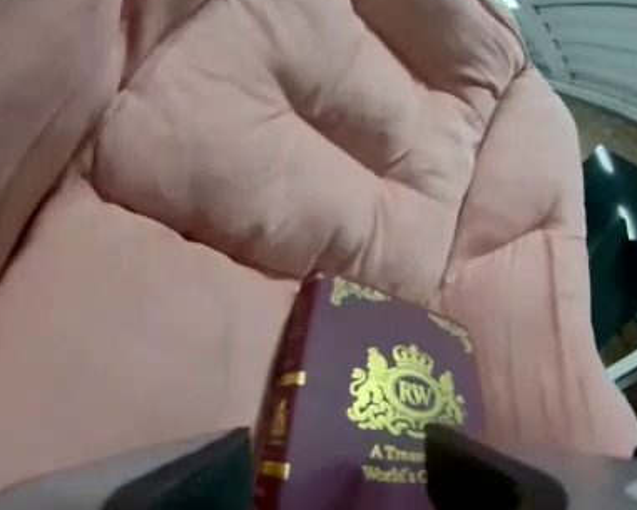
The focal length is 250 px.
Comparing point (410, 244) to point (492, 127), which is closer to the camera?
point (410, 244)

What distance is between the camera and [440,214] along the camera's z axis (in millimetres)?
284

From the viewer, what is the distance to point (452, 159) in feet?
0.91

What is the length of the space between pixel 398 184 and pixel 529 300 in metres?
0.19

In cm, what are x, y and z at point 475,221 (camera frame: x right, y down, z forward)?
(19.8, -4.9, 29.2)

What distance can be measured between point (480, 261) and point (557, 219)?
12.5 centimetres

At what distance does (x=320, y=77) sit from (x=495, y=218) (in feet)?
0.83

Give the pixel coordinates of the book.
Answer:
(361, 467)

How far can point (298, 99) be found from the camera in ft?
0.67

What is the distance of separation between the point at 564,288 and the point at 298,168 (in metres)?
0.30

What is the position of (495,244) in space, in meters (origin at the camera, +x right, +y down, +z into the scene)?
(0.224, -0.021, 0.284)

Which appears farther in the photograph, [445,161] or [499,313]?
[445,161]

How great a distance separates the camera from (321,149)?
8.65 inches

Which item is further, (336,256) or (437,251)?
(437,251)

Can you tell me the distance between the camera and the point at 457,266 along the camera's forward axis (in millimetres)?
304

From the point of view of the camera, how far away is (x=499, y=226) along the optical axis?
28.0cm

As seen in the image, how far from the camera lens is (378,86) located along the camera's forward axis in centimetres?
22.0

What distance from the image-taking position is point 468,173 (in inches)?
11.68
